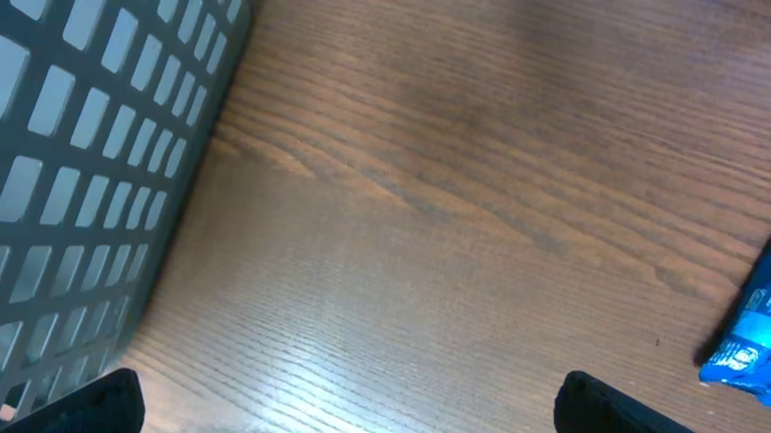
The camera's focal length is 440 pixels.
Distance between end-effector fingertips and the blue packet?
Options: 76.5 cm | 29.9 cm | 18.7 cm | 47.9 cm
29.9 cm

